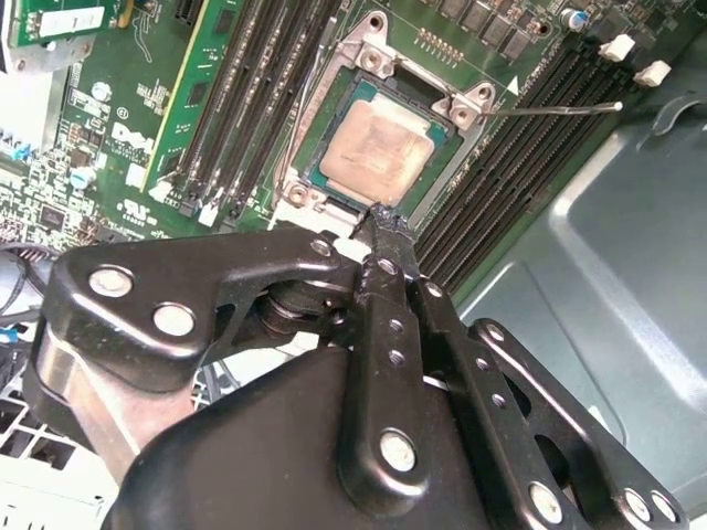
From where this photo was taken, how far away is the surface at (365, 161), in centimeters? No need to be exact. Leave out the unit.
20
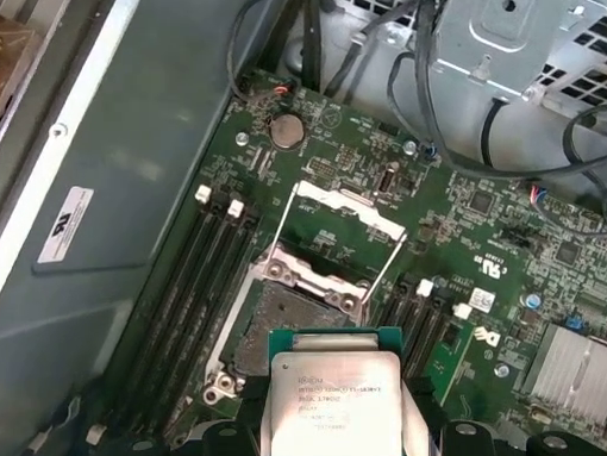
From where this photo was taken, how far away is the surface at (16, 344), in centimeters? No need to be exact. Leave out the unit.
18
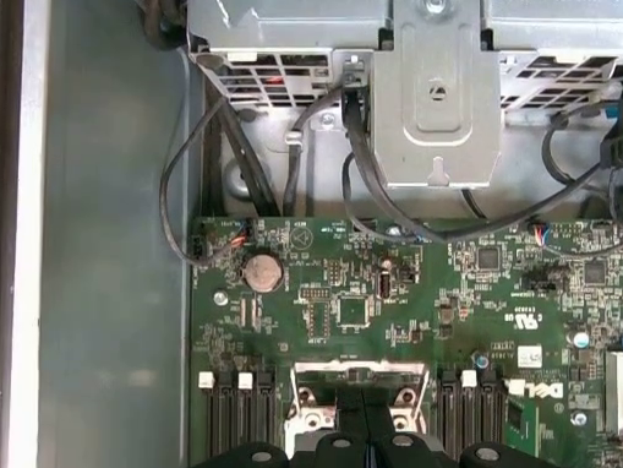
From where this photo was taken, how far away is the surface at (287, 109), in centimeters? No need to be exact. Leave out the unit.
28
